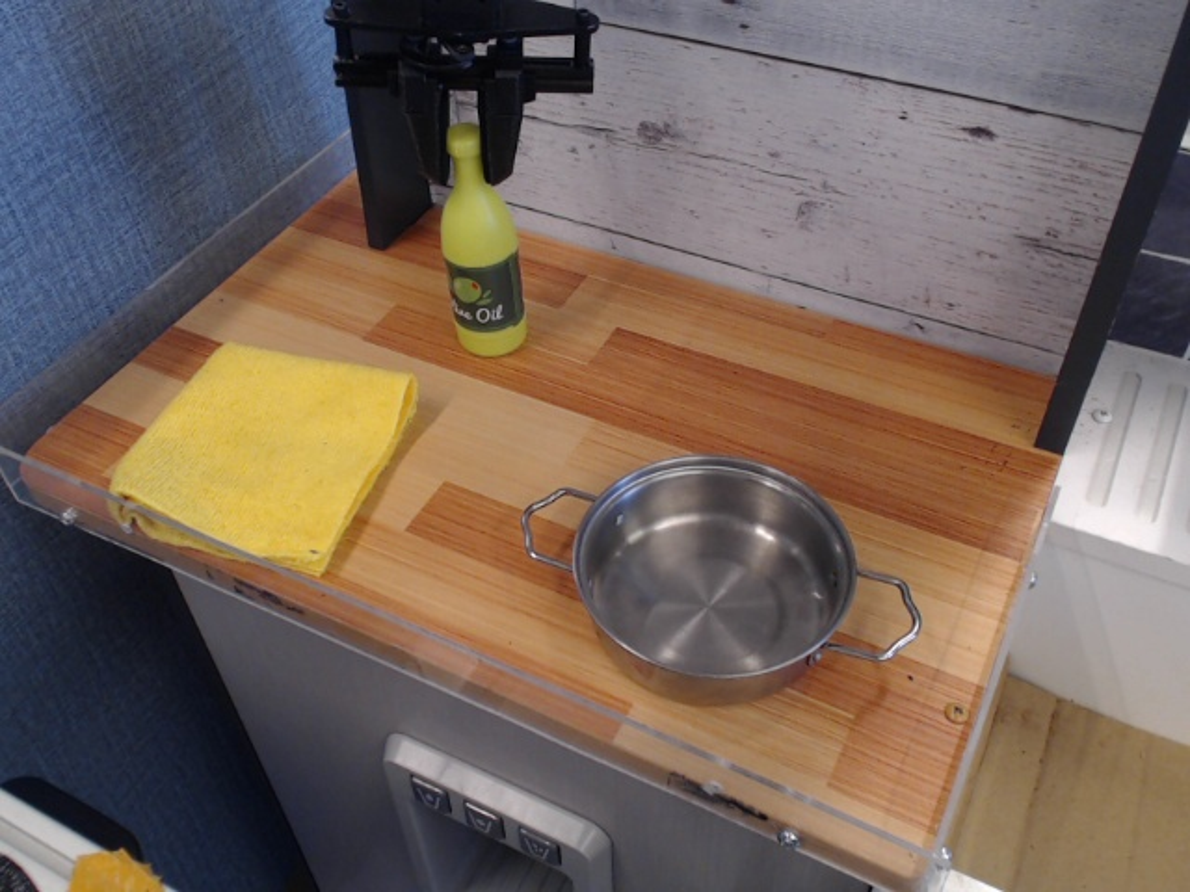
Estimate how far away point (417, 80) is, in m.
0.434
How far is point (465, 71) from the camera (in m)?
0.442
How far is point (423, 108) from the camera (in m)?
0.444
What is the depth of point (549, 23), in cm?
42.9
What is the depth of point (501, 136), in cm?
45.4
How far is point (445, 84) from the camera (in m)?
0.440
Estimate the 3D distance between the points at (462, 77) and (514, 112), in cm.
2.4
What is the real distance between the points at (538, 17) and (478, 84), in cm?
3.5
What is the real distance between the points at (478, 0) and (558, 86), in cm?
4.9
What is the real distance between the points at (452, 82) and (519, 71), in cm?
3.0
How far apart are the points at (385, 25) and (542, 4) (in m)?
0.061
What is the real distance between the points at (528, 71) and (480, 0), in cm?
3.7
